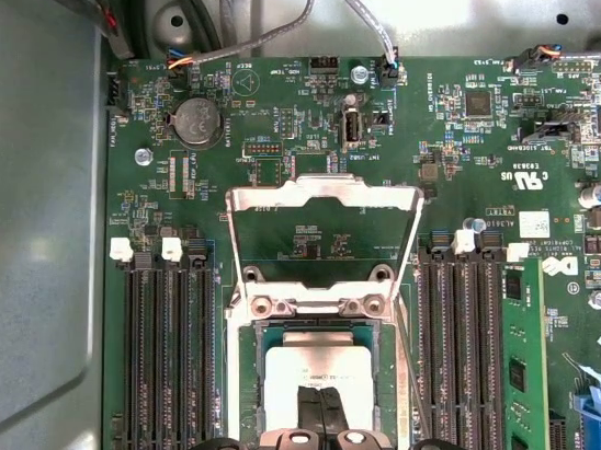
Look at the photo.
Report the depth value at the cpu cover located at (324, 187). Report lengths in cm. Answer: Along the camera's viewing axis, the cpu cover located at (324, 187) is 12.8 cm out.
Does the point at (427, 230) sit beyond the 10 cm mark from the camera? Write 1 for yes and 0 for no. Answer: 1
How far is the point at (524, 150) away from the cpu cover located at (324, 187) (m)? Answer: In the real scene, the point at (524, 150) and the cpu cover located at (324, 187) are separated by 0.112 m, point to point.
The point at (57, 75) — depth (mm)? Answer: The point at (57, 75) sits 154 mm from the camera.
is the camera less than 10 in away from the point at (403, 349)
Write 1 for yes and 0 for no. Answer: 1
